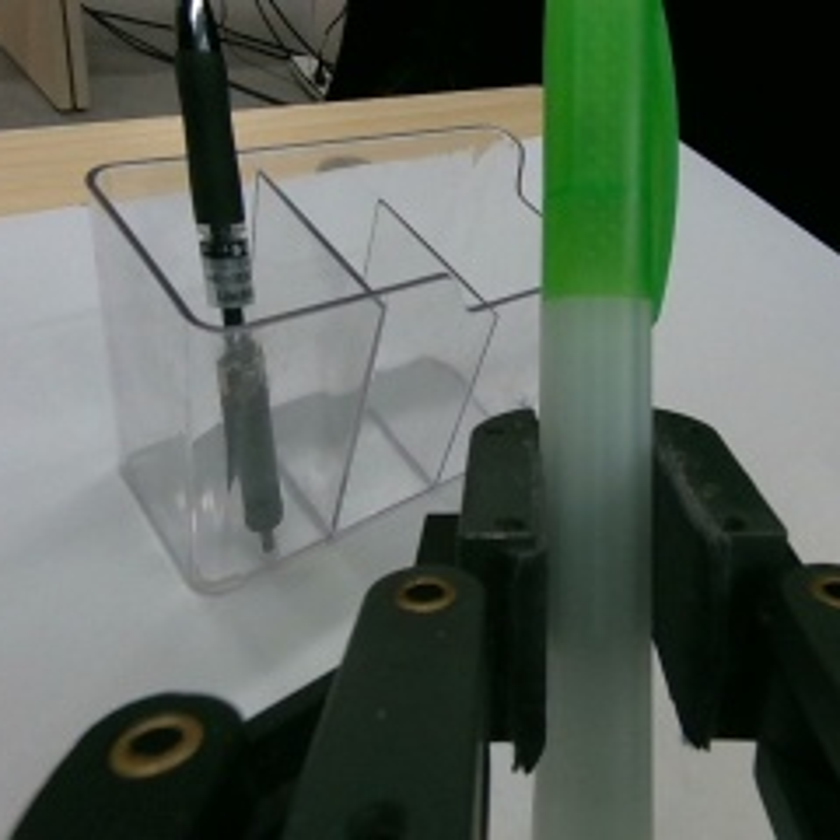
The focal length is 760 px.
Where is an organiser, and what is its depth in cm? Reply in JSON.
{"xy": [386, 334], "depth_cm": 18.3}
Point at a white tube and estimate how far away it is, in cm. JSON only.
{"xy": [593, 775], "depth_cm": 8.6}
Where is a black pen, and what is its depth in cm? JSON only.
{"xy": [197, 40], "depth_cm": 16.9}
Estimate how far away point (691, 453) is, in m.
0.093
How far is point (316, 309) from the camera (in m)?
0.160
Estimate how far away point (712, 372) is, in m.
0.370
